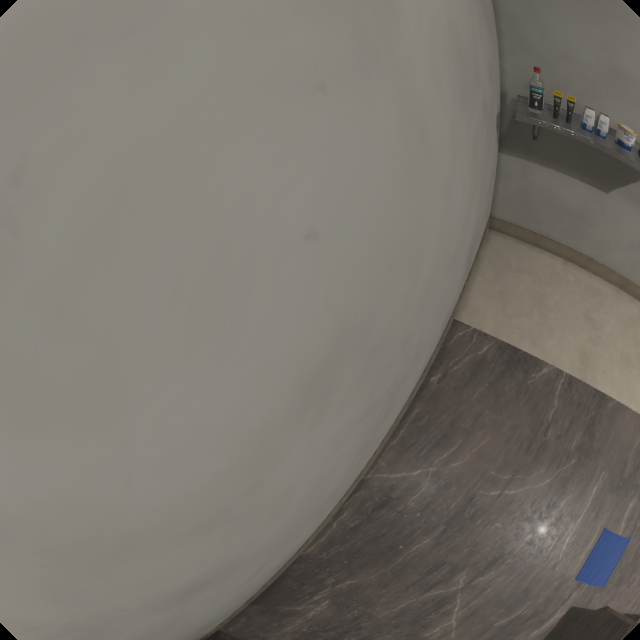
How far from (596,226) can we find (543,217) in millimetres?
402

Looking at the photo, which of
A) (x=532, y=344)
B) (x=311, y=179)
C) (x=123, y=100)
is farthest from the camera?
(x=532, y=344)

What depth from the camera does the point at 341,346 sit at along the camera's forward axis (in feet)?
1.065

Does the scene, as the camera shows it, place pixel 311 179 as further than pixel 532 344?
No

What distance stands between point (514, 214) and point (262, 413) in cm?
199.9

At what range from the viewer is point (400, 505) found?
1.017 metres

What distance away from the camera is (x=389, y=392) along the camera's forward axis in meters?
0.708

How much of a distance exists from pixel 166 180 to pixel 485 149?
1.108 m

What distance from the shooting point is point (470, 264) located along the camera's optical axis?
1.309 meters

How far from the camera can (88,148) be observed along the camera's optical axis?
0.063m

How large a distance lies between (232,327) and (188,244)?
0.221 ft

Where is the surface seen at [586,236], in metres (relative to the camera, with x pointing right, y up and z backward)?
(1.764, 0.553, -1.056)

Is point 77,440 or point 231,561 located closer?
point 77,440

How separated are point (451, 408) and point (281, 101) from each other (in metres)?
1.391

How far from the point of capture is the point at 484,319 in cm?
134.6

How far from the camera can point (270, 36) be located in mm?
90

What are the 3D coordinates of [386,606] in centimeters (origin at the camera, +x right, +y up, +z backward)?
(32.8, -141.2, -72.4)

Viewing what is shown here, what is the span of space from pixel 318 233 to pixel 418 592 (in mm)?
1555

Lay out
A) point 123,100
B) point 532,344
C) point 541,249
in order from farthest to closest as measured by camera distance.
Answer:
1. point 541,249
2. point 532,344
3. point 123,100

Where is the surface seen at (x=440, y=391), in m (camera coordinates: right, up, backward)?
(0.623, -0.370, -1.244)

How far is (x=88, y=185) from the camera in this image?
0.071m

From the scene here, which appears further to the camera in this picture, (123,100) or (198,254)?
(198,254)

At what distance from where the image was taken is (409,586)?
76.2 centimetres
